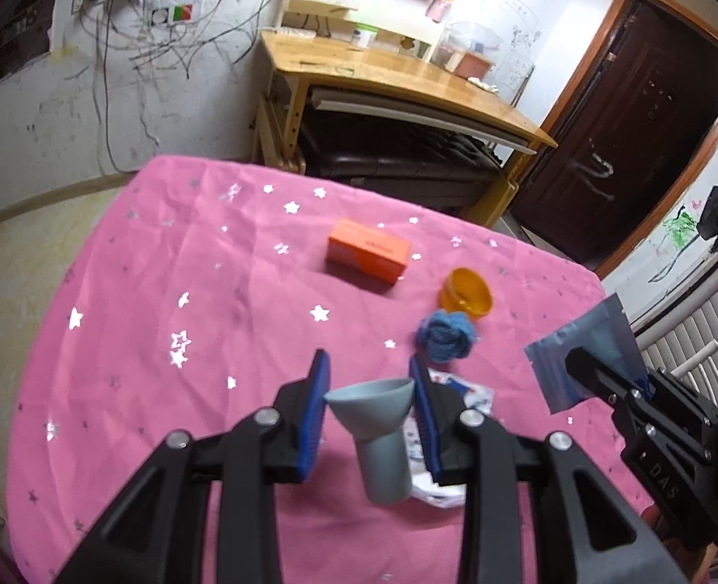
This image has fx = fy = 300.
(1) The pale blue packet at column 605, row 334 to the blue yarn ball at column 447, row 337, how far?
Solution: 96 millimetres.
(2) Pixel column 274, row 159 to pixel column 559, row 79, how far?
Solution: 1724 millimetres.
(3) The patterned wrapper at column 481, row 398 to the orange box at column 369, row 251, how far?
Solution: 119 millimetres.
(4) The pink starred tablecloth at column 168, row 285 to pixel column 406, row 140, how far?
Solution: 1056 millimetres.
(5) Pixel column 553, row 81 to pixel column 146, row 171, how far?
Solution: 2051 millimetres.
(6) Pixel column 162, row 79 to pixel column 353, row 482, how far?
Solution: 1427 millimetres.
